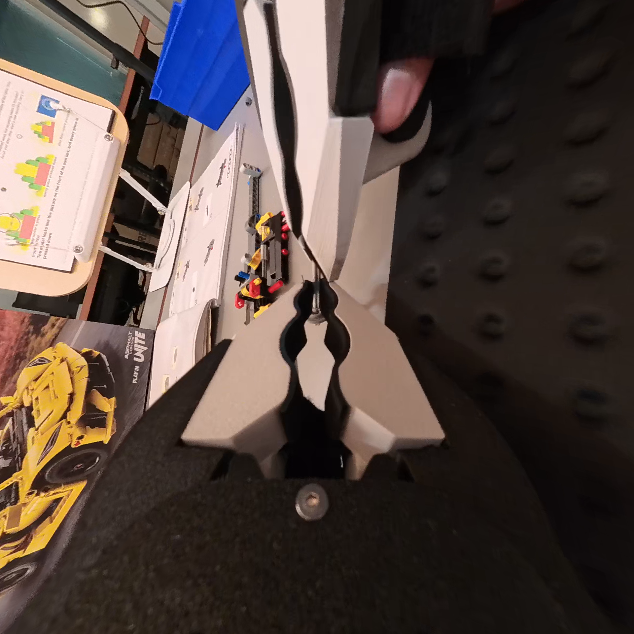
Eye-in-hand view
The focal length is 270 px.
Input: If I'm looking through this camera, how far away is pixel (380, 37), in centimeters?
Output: About 6.8 cm.
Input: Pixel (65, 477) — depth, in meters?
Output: I'd estimate 0.366 m.
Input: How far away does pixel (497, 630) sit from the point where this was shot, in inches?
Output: 1.4 in from the camera.
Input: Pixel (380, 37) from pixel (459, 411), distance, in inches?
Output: It comes to 3.9 in.
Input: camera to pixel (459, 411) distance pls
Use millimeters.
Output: 71 mm or so.
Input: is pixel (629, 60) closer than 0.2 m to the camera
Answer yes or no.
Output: Yes.
